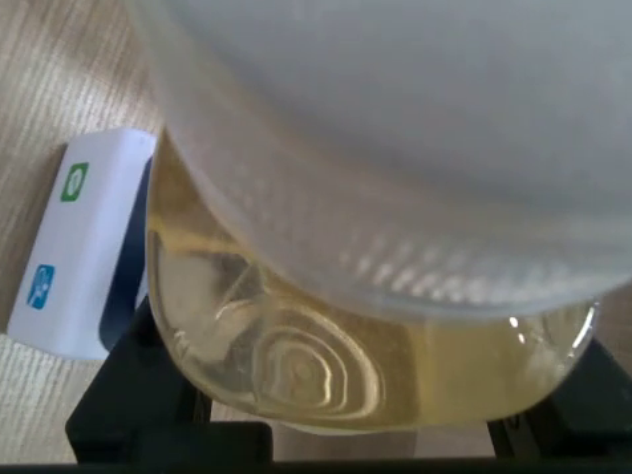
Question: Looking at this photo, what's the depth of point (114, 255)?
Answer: 152 mm

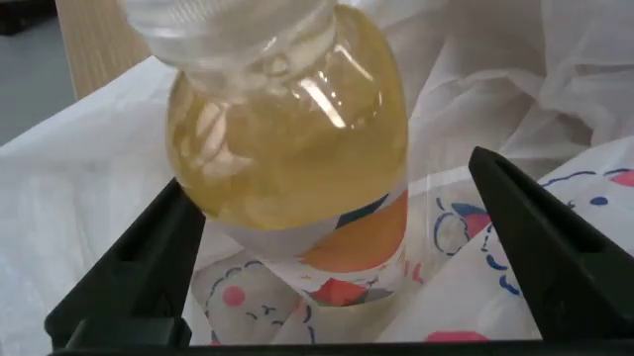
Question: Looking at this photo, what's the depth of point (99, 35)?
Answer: 273 mm

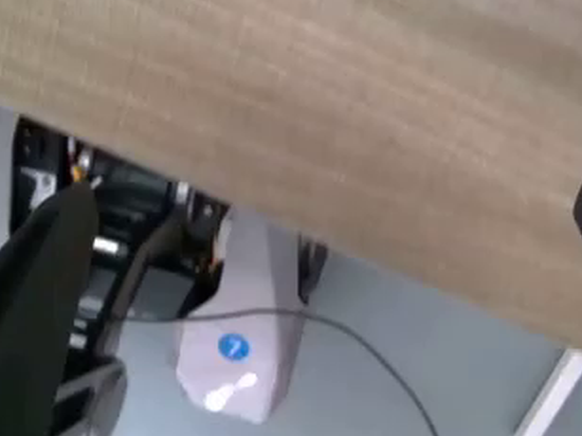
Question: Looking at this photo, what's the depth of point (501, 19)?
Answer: 252 mm

